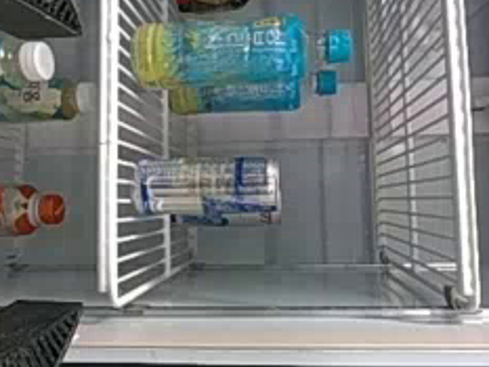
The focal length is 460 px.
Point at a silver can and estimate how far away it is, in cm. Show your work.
Position in the image: (198, 187)
Edge pixels: (131, 189), (280, 189)
Span in the image = 280 − 131 = 149 px
Real span ≈ 13.7 cm
Distance = focal length × real span ÷ span in the image = 460 × 13.7 ÷ 149 = 42.3 cm
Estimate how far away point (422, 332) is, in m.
0.327
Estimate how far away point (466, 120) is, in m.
0.348
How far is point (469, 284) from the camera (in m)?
0.341
